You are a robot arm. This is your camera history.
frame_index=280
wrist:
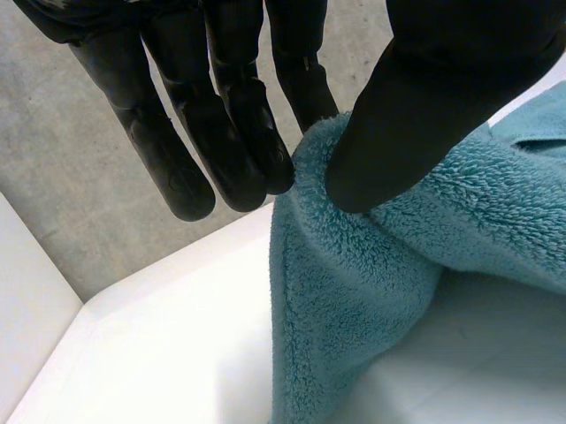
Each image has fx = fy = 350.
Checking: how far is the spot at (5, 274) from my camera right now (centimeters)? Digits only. 48.7
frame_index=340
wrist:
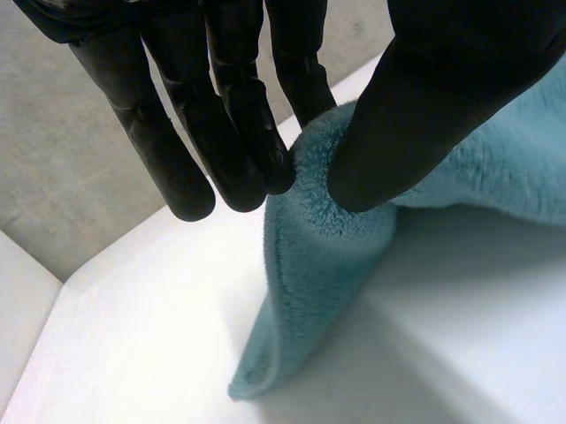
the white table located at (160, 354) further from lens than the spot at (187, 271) no
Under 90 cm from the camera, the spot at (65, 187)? yes
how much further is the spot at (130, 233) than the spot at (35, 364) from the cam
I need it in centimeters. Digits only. 23.0
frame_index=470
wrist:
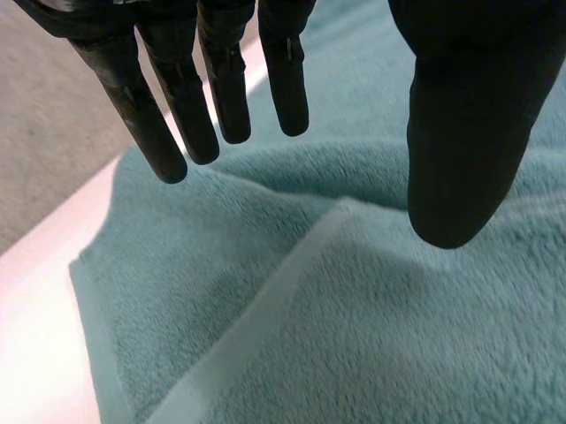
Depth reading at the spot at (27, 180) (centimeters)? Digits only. 50.1
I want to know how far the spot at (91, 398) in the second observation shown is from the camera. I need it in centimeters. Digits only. 31.9
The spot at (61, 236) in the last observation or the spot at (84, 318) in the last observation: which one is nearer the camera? spot at (84, 318) in the last observation
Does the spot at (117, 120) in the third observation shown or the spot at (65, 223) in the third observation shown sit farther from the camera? spot at (117, 120) in the third observation shown
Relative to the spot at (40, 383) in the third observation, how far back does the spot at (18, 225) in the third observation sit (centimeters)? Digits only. 24.7
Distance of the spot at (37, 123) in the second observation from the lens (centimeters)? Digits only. 57.3
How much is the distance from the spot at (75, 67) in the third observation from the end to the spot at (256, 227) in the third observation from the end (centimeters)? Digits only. 40.3
